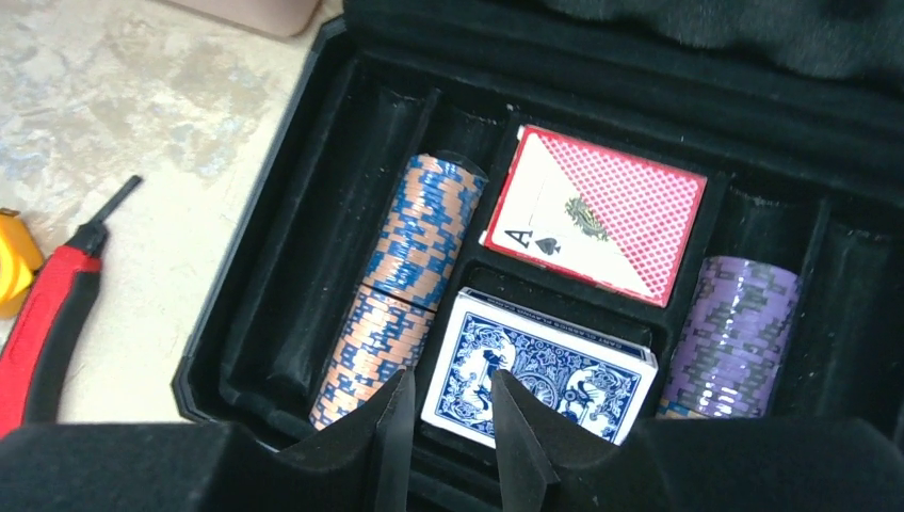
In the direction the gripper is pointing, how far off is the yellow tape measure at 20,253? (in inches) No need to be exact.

about 5 in

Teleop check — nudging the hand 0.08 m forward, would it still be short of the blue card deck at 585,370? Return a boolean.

false

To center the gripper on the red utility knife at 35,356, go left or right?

left

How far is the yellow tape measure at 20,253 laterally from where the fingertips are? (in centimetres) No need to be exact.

left 27 cm

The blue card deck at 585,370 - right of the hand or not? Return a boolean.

true

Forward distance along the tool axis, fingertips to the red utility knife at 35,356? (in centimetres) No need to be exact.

about 8 cm

